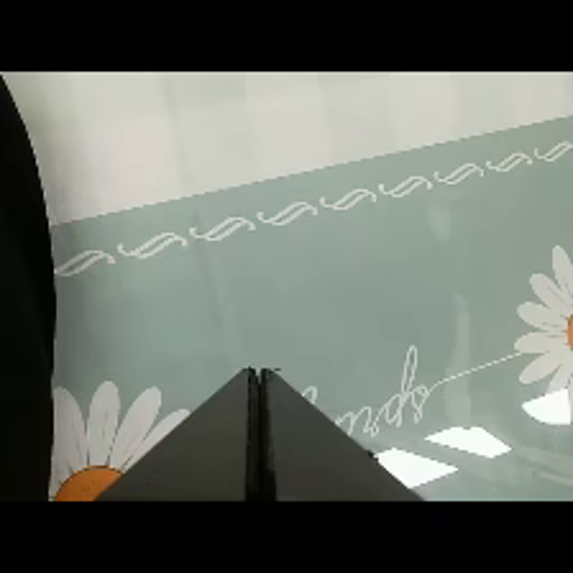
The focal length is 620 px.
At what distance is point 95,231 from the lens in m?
0.276

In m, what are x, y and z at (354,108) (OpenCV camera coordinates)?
(0.044, -0.096, 0.313)

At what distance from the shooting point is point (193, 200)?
11.41 inches

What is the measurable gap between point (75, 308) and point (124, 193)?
56 millimetres

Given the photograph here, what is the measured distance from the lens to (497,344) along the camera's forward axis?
36.4cm

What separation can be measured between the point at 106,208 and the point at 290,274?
96 millimetres

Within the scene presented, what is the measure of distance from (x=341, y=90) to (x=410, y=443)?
0.198 m

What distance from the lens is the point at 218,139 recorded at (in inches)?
11.42

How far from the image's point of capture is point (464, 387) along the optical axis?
0.360 meters

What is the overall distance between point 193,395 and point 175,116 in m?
0.133

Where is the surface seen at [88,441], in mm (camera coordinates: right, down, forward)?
(-83, 68, 286)

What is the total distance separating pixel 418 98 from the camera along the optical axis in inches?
12.79

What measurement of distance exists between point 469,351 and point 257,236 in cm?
14.8

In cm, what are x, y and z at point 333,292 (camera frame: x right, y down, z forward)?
(3.5, -0.2, 32.2)

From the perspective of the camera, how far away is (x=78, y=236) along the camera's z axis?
273 millimetres

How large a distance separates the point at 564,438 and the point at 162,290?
27.7cm

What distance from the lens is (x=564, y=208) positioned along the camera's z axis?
36.9 centimetres

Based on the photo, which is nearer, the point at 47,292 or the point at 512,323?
the point at 47,292

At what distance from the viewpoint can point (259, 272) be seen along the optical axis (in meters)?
0.306
